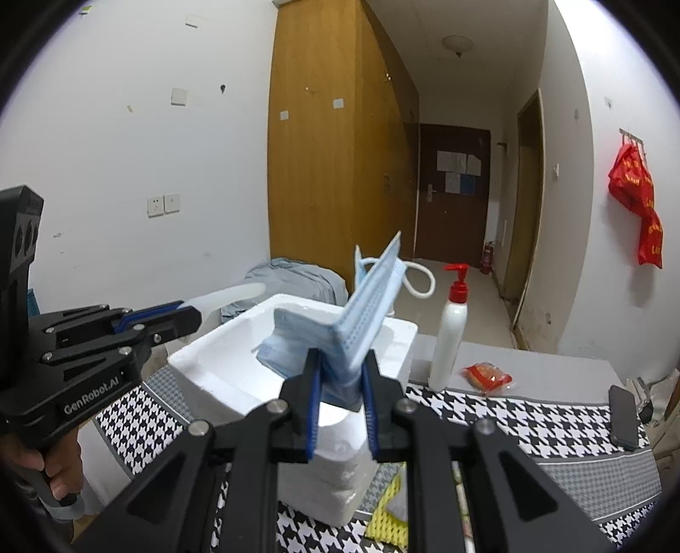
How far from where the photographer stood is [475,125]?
2.748 meters

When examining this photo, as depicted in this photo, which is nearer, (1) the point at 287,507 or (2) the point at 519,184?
(1) the point at 287,507

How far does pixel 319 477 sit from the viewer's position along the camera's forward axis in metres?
0.135

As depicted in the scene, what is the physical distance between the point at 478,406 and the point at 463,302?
0.541 ft

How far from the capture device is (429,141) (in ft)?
10.290

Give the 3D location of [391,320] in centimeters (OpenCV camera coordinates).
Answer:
(5.2, 3.2, 26.4)

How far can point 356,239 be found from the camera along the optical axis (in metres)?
1.503

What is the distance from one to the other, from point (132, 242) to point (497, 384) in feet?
4.082

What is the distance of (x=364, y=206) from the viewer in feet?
5.061

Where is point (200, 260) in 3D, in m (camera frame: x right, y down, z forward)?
(-0.707, -0.145, 1.173)

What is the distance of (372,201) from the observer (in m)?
1.653

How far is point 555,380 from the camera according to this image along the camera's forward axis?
0.343 metres

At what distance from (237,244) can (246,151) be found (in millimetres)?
557

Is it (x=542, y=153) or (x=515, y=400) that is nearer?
(x=515, y=400)

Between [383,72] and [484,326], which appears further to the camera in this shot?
[484,326]

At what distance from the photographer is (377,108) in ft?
4.777

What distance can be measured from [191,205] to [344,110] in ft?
3.060
